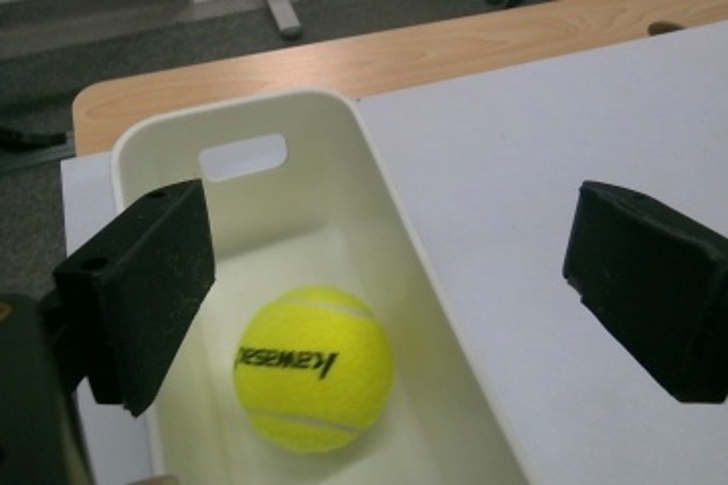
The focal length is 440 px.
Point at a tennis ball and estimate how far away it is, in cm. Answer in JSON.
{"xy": [312, 364], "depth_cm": 15.2}
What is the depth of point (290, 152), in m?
0.216
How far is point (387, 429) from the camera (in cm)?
20.9
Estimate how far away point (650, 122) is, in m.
0.338
